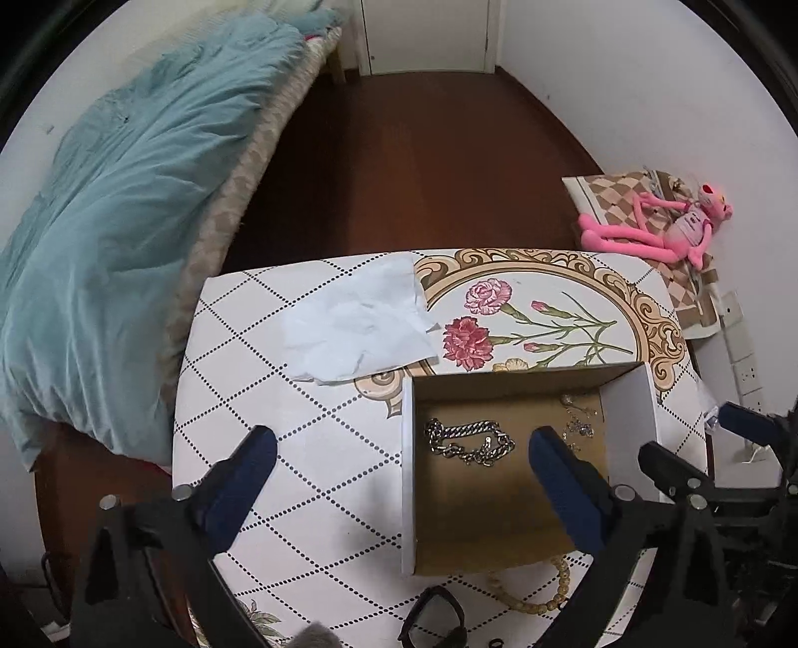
The segment joining the cardboard box seen at column 472, row 518 and the white tissue seen at column 364, row 325 has a length of 0.18 m.
The real-world width of the white tissue seen at column 364, row 325 is close to 0.13 m.
